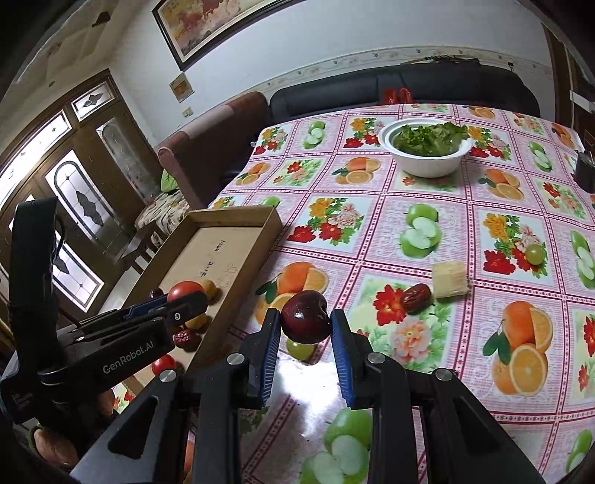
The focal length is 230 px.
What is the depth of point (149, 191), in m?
2.631
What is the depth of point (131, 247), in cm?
144.7
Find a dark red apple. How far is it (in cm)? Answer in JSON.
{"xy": [304, 318], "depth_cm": 10.5}
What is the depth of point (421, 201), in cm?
26.5
